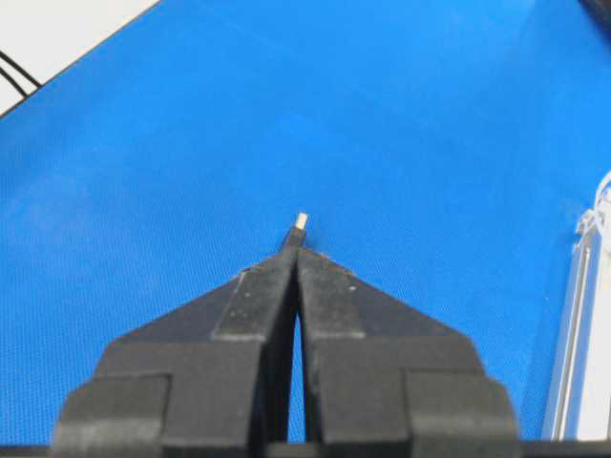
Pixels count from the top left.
Would point x=191, y=53 be farther from the viewpoint than point x=344, y=328?
(1) No (2) Yes
(2)

What's the distance from my viewpoint to point x=211, y=382?
(1) 1.8 centimetres (2) 3.9 centimetres (3) 0.9 centimetres (4) 8.2 centimetres
(4)

Range to point x=32, y=137?
(1) 29.0 centimetres (2) 13.3 centimetres
(1)

Is point x=456, y=137 more distant from the camera than 20 centimetres?
(1) Yes (2) No
(1)

Measure how far point x=578, y=195 and point x=344, y=328 are from each other.
(1) 29.2 centimetres (2) 20.8 centimetres (3) 57.6 centimetres (4) 41.0 centimetres
(1)

How far apart are point x=89, y=72 and point x=211, y=382 in real space, point to point?
(1) 28.3 centimetres (2) 41.1 centimetres
(1)

